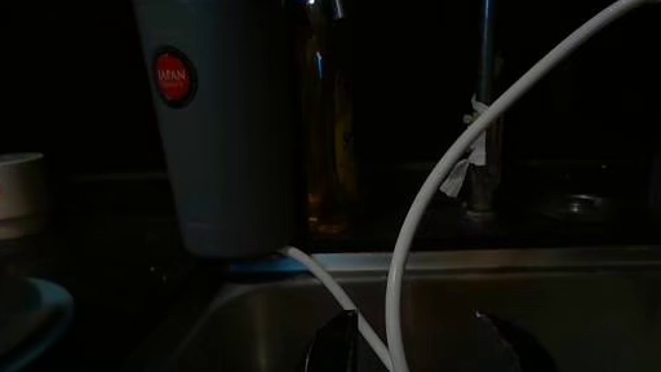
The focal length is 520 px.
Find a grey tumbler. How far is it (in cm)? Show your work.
Pixel: (212, 35)
Endpoints: (157, 118), (293, 91)
Size in pixels = √((293 − 157)² + (118 − 91)²) = 139 px
Actual size ≈ 12.0 cm
Distance = focal length × actual size / size in pixels = 520 × 12.0 / 139 = 44.9 cm
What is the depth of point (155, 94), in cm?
43.9
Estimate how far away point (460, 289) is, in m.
0.483
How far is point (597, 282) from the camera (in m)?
0.472
